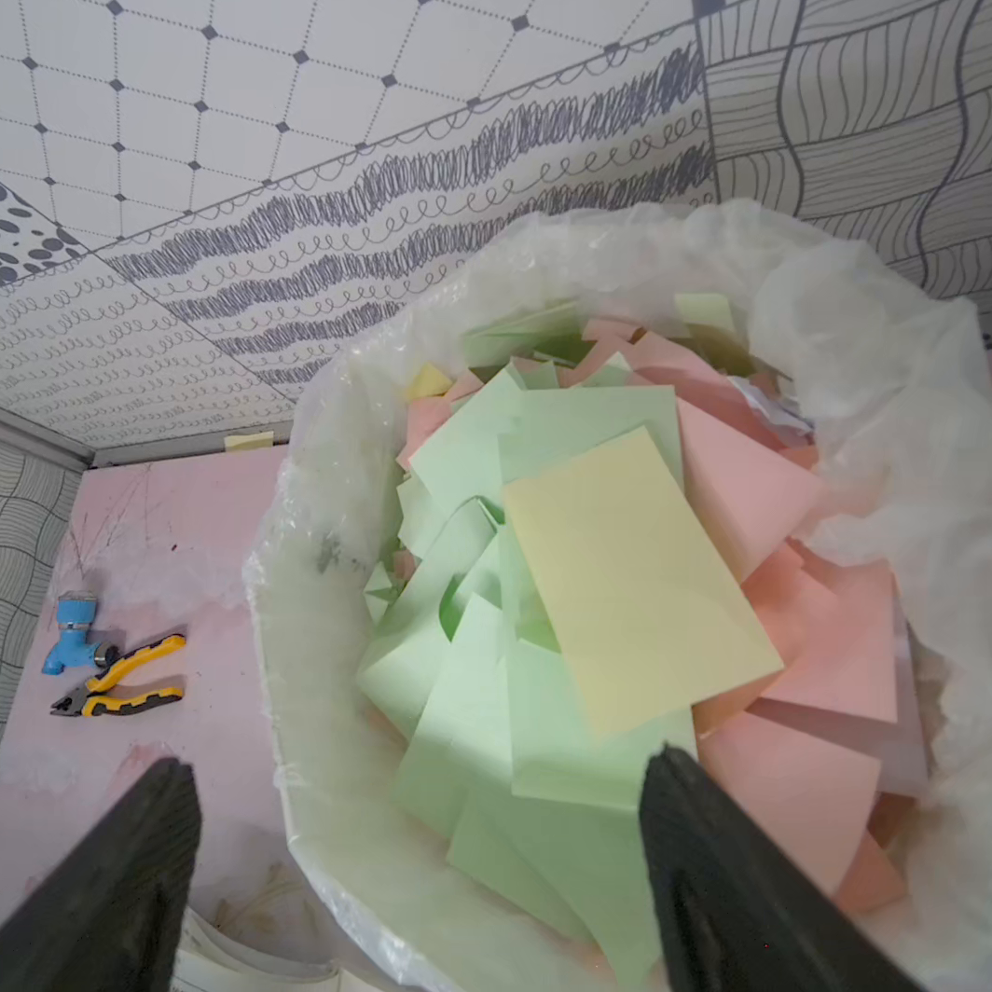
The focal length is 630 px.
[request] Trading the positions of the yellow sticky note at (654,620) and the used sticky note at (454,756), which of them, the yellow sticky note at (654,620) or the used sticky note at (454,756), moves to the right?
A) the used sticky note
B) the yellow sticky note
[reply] A
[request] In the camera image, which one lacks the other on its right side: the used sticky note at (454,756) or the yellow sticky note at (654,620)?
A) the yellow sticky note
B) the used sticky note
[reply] A
